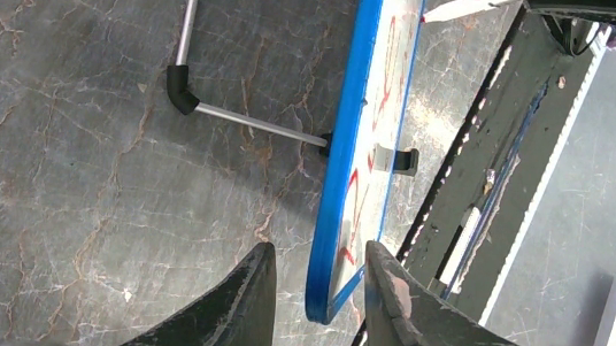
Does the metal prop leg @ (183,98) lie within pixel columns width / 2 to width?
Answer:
no
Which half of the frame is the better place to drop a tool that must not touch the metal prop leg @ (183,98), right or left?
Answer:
right
